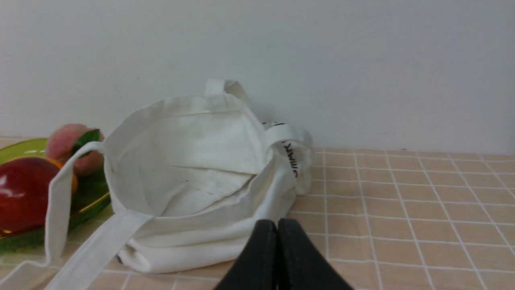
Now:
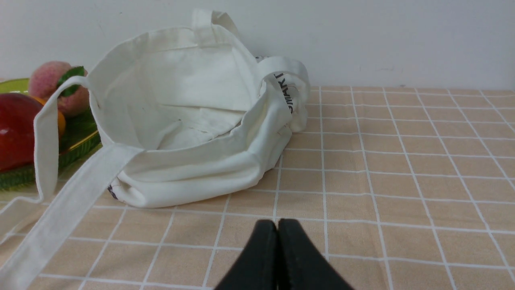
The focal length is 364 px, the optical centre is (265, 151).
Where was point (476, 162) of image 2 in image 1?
[478, 229]
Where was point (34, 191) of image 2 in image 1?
[41, 254]
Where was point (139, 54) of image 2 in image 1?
[152, 120]
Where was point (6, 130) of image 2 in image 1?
[22, 194]
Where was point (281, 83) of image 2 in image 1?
[287, 147]
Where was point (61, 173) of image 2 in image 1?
[69, 235]
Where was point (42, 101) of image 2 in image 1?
[58, 164]
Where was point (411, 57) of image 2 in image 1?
[410, 123]
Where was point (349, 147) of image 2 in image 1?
[352, 211]
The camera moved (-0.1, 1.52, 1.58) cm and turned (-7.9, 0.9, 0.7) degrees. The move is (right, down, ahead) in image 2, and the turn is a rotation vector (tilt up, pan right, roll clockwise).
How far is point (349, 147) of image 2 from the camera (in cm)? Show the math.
Same point in image 1: (352, 211)
Lens distortion: small
Corrected for the turn = (352, 211) rotated by (7.9, -0.9, -0.7) degrees = (345, 159)
Disparity in y = 159 - 147 = 12 px
Pixels from centre = 159 - 151 = 8 px
Depth = (focal length * move down - pixels from centre * move ahead) / disparity = (364 * 1.52 - 8 * 1.58) / 12 = (553.28 - 12.64) / 12 = 540.64 / 12 = 45.1 cm
